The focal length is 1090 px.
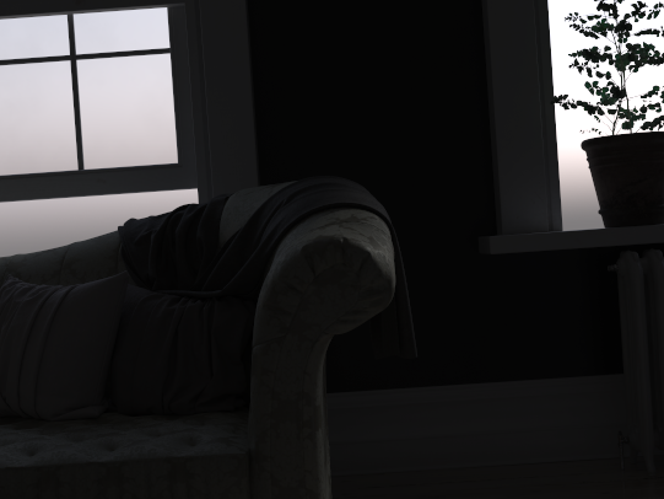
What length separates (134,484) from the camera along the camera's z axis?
2697 millimetres

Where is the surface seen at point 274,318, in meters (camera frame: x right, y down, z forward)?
(-0.14, 0.17, 2.70)

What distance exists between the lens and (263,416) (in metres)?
2.70

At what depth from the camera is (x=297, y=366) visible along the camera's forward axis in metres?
2.69

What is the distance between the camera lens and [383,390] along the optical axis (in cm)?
436

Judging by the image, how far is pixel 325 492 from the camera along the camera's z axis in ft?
9.11

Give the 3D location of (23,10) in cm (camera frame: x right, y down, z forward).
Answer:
(-121, -93, 425)

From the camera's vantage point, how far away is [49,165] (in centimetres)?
433

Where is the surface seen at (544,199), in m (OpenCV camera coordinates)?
(0.82, -0.19, 4.23)

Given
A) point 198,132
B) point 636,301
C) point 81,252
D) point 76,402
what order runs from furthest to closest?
point 198,132 > point 636,301 > point 81,252 > point 76,402

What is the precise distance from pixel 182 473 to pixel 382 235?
0.80 meters

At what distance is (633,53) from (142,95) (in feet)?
6.23

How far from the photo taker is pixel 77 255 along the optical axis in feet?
12.3

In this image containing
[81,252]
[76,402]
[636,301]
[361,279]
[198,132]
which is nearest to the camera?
[361,279]

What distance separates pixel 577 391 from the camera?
4.35 meters

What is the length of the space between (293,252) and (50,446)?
0.82m

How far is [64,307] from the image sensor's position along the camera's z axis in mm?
3321

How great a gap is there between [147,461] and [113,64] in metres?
2.09

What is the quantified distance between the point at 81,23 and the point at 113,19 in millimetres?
129

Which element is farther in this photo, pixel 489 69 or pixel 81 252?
pixel 489 69

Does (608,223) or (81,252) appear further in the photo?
(608,223)

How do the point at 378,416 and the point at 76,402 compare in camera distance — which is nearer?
the point at 76,402

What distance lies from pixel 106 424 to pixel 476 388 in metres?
1.77
